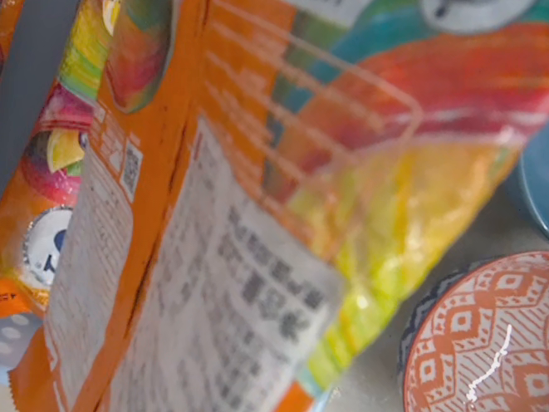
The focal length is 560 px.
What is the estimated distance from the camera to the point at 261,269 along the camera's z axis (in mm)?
65

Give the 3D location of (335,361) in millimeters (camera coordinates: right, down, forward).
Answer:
(6, 16, 65)

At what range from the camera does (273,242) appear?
65mm

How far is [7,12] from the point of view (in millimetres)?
222

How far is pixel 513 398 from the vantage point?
336 millimetres

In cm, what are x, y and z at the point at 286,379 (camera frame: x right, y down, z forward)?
(0.1, 1.8, 6.4)

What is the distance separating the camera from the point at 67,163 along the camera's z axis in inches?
8.31

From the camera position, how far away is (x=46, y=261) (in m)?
0.218

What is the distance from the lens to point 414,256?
0.199 feet

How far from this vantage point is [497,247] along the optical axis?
336 mm

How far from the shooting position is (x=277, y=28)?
7.0 centimetres

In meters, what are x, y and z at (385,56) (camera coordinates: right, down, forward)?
(0.011, -0.014, 0.061)
